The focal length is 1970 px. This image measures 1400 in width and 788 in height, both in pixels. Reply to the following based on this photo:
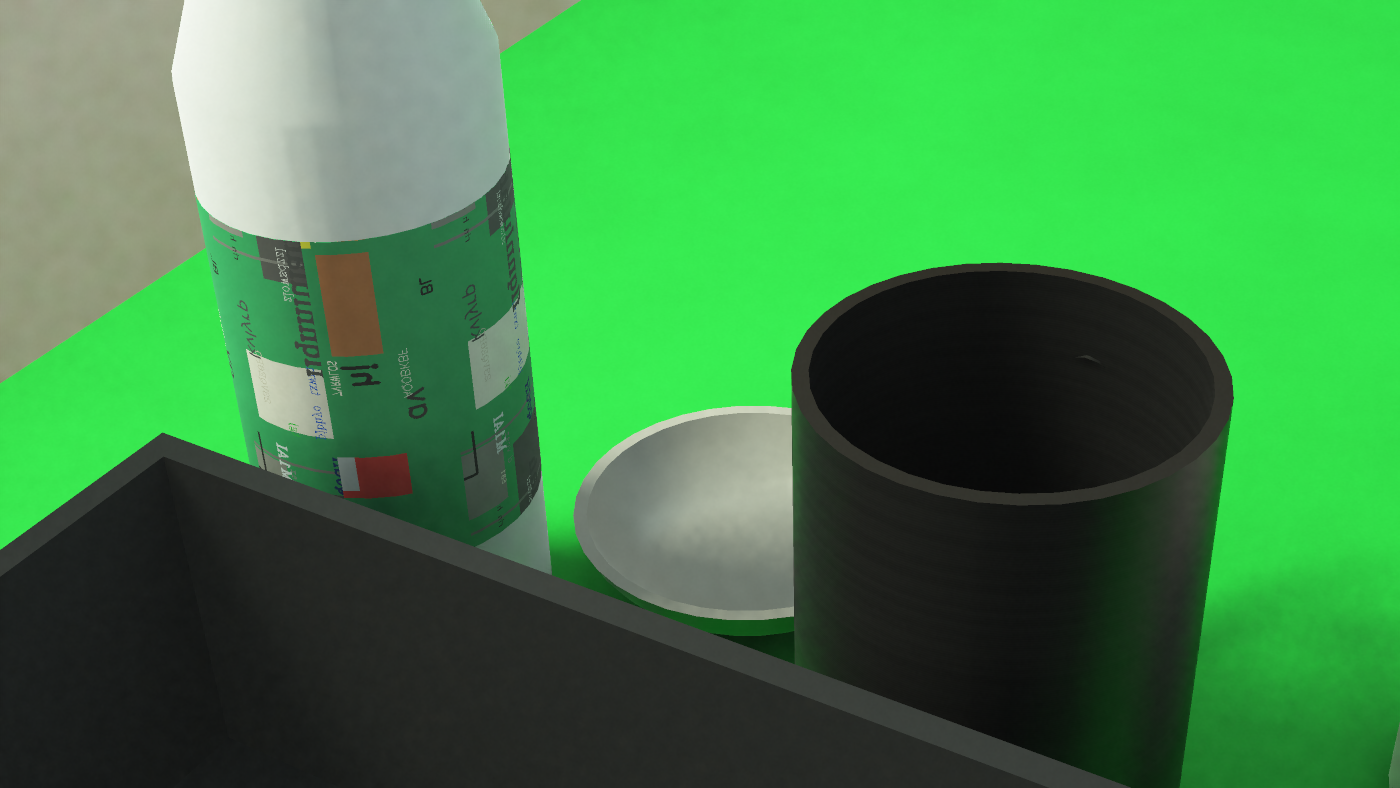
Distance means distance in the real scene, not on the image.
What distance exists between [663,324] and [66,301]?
388 millimetres

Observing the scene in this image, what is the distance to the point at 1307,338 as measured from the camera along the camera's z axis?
52.5 centimetres

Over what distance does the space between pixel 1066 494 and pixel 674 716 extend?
75mm

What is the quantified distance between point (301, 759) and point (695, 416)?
12.8 centimetres

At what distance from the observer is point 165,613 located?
38.2cm

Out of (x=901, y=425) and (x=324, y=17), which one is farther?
(x=901, y=425)

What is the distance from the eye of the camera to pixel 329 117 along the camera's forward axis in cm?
34.0

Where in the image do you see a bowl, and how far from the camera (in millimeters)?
(698, 519), 463 millimeters

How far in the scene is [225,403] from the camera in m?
0.518

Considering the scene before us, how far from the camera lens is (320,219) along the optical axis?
0.350 meters

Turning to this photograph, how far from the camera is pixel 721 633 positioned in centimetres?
42.1

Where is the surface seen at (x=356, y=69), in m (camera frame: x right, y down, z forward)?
(-0.059, -0.056, 0.339)

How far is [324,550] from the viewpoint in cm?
35.7

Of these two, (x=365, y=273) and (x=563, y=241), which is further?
(x=563, y=241)

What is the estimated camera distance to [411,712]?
369mm

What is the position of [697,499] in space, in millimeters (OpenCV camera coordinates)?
(-1, 25, 468)

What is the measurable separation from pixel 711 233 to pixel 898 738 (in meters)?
0.300

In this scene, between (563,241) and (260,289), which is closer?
(260,289)
